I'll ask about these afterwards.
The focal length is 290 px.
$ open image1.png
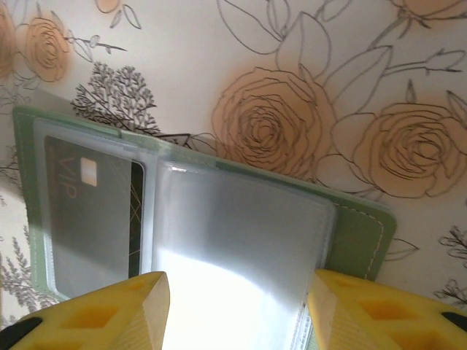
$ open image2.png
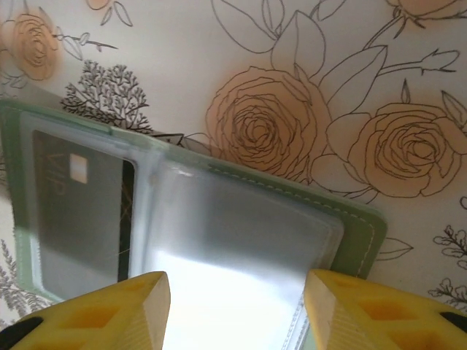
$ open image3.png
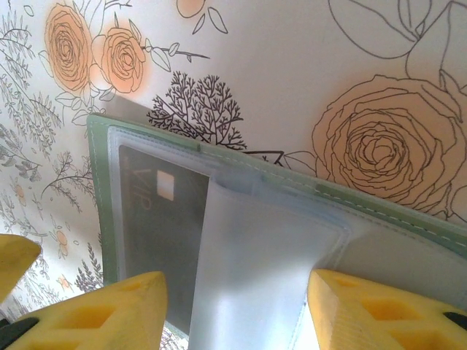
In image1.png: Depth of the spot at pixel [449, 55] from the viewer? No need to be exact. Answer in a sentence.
The spot at pixel [449, 55] appears at a camera distance of 7 cm.
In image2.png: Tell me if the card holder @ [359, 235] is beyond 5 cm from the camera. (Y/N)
Y
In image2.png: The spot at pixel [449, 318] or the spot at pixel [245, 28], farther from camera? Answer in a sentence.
When the spot at pixel [449, 318] and the spot at pixel [245, 28] are compared by camera distance, the farther is the spot at pixel [245, 28].
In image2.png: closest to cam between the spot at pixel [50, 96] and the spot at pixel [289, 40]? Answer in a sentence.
From the camera's viewpoint, the closer of the spot at pixel [50, 96] and the spot at pixel [289, 40] is the spot at pixel [289, 40].
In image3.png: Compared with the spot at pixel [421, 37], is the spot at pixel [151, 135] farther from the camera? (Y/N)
Y
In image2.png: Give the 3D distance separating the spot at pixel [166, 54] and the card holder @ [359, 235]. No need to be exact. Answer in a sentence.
A string stretched from the spot at pixel [166, 54] to the card holder @ [359, 235] would measure 9 cm.
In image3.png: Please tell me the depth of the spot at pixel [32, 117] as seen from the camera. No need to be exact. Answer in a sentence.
The spot at pixel [32, 117] lies at roughly 18 cm from the camera.
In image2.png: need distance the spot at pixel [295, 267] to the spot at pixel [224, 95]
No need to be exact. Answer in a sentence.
Measured point to point, the spot at pixel [295, 267] and the spot at pixel [224, 95] are 6 cm apart.
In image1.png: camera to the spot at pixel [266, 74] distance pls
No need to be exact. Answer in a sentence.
Relative to the camera, the spot at pixel [266, 74] sits at a depth of 9 cm.
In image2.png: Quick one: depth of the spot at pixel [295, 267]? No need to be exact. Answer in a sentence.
The spot at pixel [295, 267] is at a depth of 9 cm.
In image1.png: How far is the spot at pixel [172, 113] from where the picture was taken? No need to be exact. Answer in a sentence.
From the lens, the spot at pixel [172, 113] is about 10 cm away.
